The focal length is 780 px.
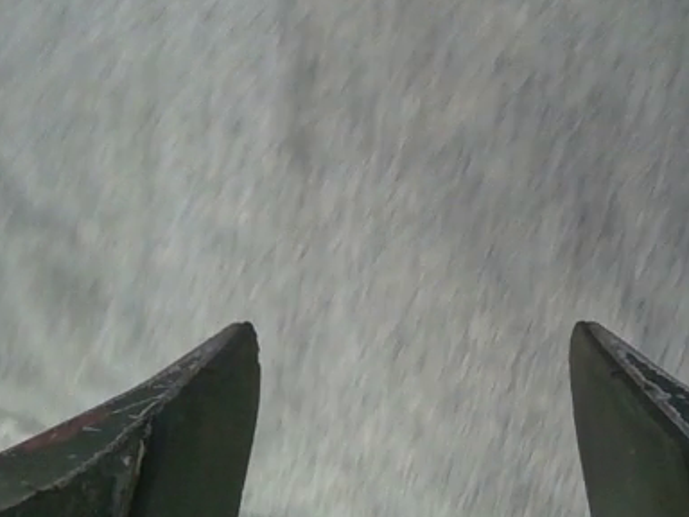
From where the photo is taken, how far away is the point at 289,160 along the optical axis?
0.232 metres

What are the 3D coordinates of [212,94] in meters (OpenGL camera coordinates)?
(-0.039, 0.050, -0.238)

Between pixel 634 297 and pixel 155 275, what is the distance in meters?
0.159

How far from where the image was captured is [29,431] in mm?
333

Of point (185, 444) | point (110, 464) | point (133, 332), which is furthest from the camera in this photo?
point (133, 332)

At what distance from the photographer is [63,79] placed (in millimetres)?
265

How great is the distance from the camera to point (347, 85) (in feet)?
0.707

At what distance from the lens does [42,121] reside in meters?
0.276

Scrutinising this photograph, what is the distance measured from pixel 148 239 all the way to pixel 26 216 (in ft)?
0.183

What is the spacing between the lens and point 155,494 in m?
0.094

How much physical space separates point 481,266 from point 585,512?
78mm

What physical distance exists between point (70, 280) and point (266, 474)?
0.099m

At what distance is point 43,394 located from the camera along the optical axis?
321 mm

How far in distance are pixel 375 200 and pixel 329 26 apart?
0.050m

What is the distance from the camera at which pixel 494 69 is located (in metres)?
0.194

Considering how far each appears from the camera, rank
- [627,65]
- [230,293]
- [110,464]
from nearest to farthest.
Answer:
[110,464] → [627,65] → [230,293]

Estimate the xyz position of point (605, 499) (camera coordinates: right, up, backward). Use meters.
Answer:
(0.040, -0.037, -0.116)

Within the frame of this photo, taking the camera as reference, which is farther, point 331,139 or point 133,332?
point 133,332

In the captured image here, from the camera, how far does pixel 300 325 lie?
0.249 metres

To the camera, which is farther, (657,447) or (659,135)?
(659,135)

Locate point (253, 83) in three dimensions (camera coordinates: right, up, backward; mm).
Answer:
(-26, 51, -230)

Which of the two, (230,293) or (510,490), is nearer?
(510,490)

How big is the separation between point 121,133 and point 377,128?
9.3 cm
